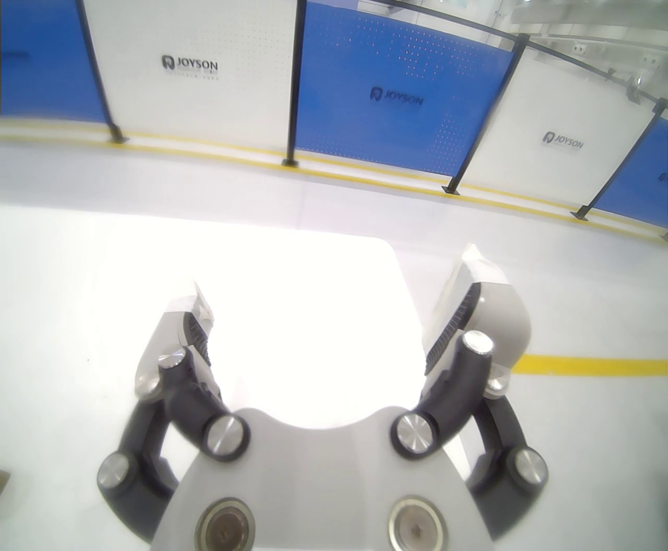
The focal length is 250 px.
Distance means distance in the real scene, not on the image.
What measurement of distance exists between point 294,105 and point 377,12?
76.8cm

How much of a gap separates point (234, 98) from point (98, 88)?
3.376 feet

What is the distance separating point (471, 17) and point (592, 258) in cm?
197.8

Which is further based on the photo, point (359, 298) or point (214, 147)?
point (214, 147)

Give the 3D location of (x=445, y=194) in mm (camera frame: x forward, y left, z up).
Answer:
(2172, -1007, 631)

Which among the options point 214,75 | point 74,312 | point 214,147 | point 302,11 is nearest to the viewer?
point 74,312

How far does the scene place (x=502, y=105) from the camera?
1.773 metres

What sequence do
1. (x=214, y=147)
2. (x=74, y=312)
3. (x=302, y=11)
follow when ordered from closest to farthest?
(x=74, y=312), (x=302, y=11), (x=214, y=147)

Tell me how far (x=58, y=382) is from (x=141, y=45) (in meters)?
2.299

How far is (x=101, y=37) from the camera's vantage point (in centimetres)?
149.2

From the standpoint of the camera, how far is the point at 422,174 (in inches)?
85.83

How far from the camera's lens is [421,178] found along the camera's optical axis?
87.02 inches

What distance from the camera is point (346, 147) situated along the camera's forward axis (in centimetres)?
201.8

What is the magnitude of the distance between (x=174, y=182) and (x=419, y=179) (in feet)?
6.350

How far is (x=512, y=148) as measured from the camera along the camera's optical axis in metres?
1.982

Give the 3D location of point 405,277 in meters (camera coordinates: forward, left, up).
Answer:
(1.392, -0.418, -0.064)

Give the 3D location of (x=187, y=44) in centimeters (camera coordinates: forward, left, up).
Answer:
(155.2, 94.6, 147.2)

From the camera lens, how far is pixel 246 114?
6.089 ft

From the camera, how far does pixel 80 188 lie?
1.475m

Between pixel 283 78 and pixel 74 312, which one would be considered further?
pixel 283 78

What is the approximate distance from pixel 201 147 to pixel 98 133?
85.8cm

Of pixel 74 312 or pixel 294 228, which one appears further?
pixel 294 228

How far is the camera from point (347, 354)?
30.0 centimetres
